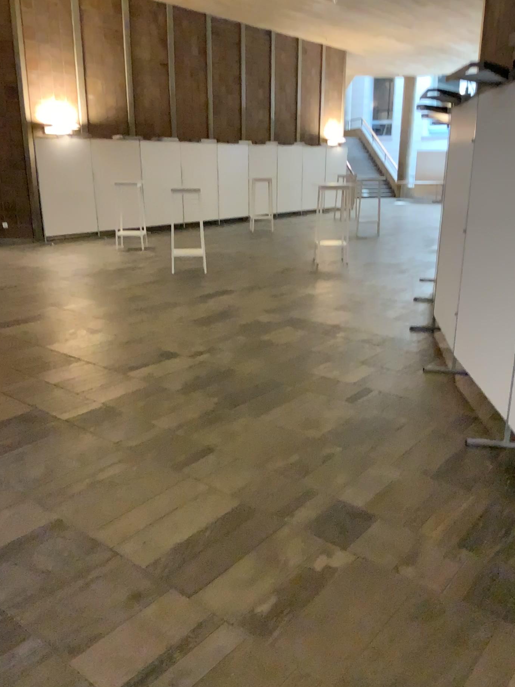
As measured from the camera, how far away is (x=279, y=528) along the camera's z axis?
2.59 metres

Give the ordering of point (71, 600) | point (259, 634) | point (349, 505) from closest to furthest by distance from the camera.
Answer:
point (259, 634), point (71, 600), point (349, 505)

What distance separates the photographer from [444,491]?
2860 mm

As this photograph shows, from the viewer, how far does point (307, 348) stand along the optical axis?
494cm

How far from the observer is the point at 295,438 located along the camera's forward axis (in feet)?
11.1

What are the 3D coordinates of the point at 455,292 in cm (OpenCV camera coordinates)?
(139, -36, 420)

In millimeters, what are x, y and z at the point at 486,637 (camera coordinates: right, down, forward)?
(759, 973, 1990)

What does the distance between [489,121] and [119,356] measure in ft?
10.2

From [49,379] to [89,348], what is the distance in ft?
2.29

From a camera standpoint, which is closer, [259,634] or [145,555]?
[259,634]

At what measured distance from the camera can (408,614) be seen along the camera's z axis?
2.09m

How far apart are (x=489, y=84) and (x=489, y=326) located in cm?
145

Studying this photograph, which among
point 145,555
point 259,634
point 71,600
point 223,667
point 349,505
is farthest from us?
point 349,505

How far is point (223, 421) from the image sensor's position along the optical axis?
3589 mm

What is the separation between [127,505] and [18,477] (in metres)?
0.66

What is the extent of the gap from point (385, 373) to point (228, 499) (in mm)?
2017

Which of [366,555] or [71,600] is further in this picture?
[366,555]

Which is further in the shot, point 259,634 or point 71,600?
point 71,600

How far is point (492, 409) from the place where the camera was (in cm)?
357

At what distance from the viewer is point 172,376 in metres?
4.33

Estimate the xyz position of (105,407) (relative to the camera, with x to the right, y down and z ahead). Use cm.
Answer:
(-96, 41, 378)

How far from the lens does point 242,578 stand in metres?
2.28

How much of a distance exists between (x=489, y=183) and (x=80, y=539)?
3072 millimetres
